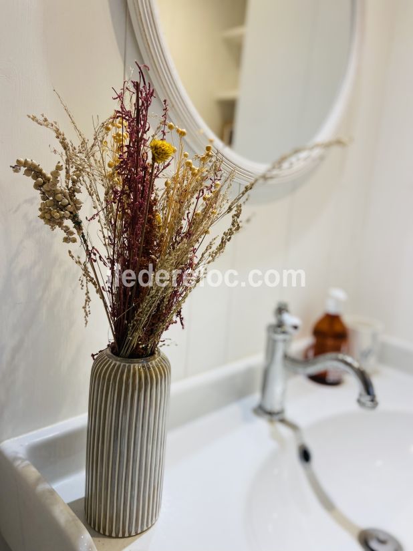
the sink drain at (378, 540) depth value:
874 mm
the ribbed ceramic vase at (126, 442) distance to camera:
680 mm
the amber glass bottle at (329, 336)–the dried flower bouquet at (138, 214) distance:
544 mm
